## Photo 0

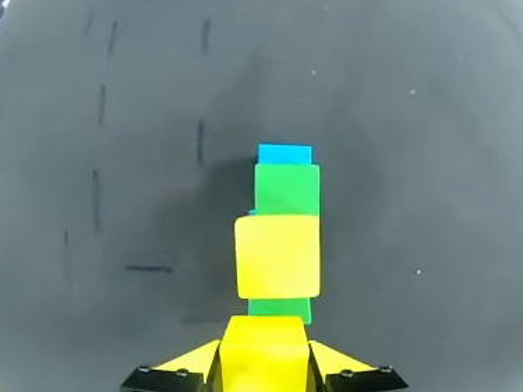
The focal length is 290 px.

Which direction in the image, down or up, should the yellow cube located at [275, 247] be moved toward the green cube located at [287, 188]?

up

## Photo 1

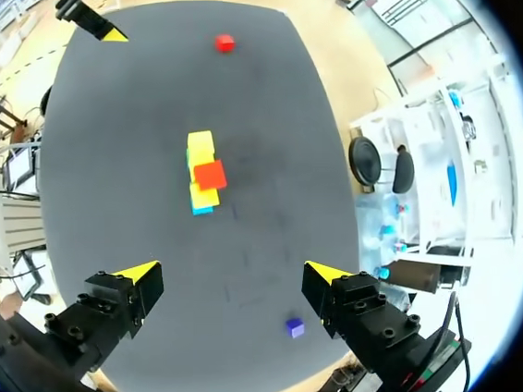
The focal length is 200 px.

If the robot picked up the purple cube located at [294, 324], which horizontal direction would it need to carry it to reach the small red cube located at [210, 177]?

left

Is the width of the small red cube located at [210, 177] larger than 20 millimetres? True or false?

true

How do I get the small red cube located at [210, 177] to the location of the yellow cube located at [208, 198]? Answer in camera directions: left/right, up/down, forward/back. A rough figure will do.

left 6 millimetres / down 23 millimetres / forward 28 millimetres

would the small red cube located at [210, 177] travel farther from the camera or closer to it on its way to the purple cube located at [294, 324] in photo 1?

farther

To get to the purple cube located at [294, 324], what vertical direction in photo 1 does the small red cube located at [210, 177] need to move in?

down

